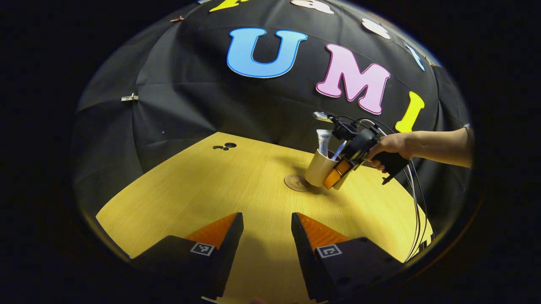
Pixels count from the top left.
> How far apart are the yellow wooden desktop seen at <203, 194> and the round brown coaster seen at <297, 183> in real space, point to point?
Approximately 282 mm.
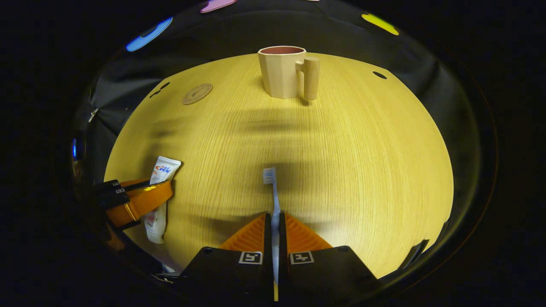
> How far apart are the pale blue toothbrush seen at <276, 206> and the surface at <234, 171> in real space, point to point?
Approximately 70 mm.
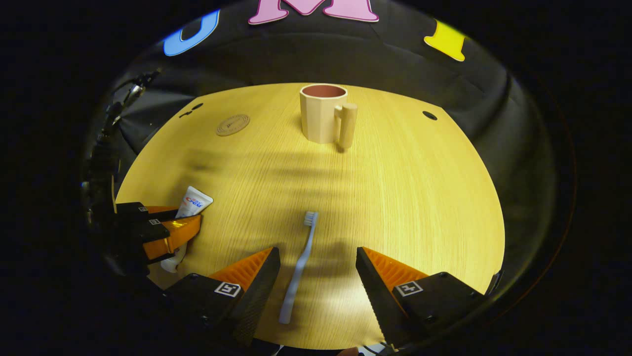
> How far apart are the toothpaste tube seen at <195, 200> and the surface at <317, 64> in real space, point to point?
Approximately 505 mm.
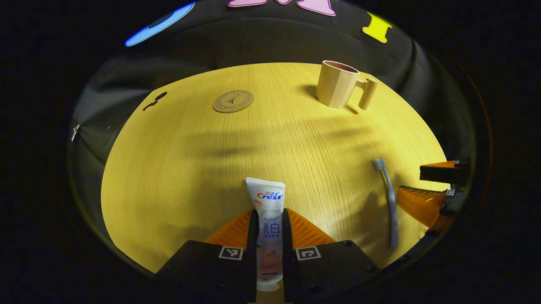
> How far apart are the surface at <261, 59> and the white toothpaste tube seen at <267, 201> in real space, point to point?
Approximately 544 mm.
